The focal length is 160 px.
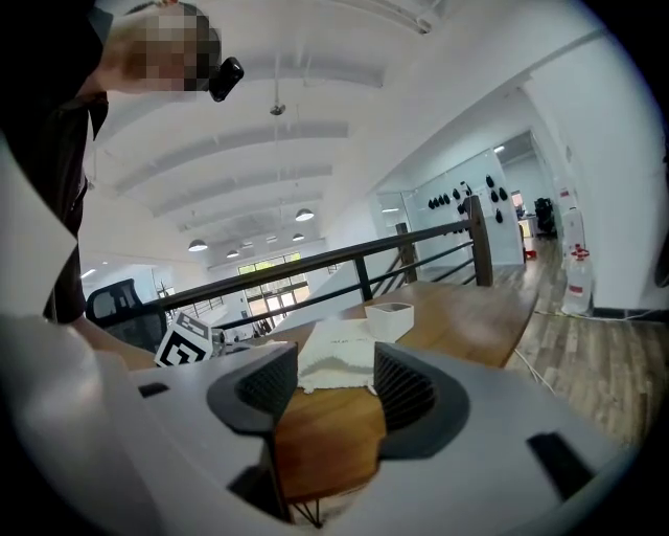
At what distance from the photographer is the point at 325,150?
3.450 m

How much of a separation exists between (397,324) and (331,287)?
206.2 centimetres

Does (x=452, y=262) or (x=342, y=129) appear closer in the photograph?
(x=342, y=129)

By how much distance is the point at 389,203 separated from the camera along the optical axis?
407.4cm

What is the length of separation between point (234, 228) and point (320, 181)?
12.518ft

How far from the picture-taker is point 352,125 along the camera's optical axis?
272.7 centimetres

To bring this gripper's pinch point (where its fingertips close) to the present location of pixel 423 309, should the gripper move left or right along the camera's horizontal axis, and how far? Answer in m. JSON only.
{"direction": "right", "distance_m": 0.320}

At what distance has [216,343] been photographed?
20.0 centimetres

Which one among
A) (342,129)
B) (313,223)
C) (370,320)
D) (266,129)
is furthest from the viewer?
(313,223)

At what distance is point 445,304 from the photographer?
46.9cm

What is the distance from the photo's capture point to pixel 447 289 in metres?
0.578

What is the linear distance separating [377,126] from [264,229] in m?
5.619

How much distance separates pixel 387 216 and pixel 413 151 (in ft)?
7.624

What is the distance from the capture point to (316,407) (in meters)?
0.226

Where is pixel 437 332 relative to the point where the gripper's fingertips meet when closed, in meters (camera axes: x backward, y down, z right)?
(-0.239, 0.120, 0.274)

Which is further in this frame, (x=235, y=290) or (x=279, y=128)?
(x=279, y=128)

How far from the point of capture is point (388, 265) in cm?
271.7

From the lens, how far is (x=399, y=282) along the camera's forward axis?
274.6 cm

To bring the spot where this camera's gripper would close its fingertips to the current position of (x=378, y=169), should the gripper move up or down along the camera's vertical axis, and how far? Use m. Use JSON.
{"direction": "up", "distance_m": 1.831}

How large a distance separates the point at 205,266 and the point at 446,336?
8187 mm

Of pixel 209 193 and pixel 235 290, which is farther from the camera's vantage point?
pixel 209 193

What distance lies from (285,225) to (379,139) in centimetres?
515.9

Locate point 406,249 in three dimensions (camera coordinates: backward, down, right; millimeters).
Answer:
(-2735, -287, 1328)

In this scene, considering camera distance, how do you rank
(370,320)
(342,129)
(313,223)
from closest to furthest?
(370,320), (342,129), (313,223)

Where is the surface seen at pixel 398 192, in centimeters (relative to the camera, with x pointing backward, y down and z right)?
(-410.7, -210.5, 187.0)

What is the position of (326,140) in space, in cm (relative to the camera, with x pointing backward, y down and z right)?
(-311.7, -290.4, -16.4)

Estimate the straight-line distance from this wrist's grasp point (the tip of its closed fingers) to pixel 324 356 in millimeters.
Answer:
226
